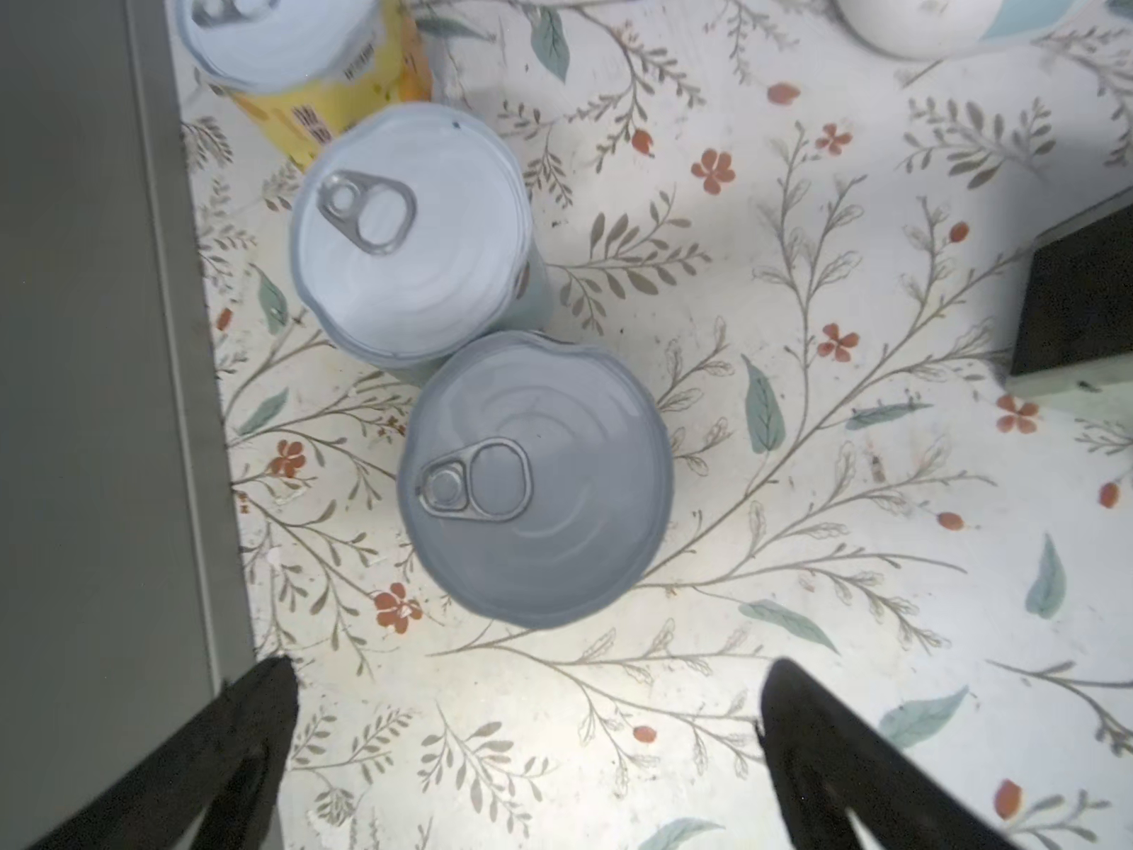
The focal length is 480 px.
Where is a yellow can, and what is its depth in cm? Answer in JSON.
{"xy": [314, 63], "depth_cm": 15.4}
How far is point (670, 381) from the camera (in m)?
0.19
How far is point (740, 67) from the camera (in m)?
0.19
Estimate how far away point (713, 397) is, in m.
0.18
